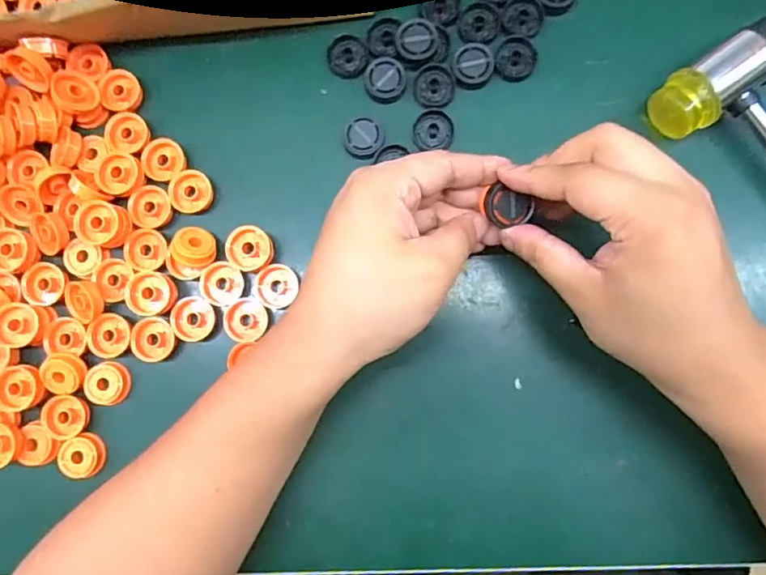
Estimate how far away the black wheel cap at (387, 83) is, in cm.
32.9
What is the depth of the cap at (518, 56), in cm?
33.3
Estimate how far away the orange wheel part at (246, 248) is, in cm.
31.9
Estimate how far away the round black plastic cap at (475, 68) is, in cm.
32.8
